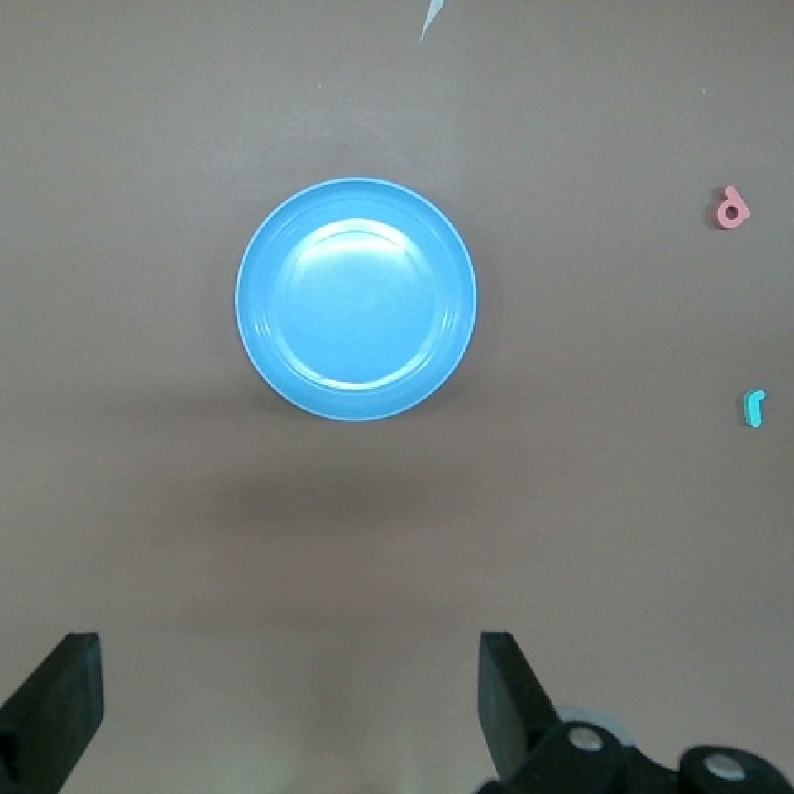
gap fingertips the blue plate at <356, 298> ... 405 mm.
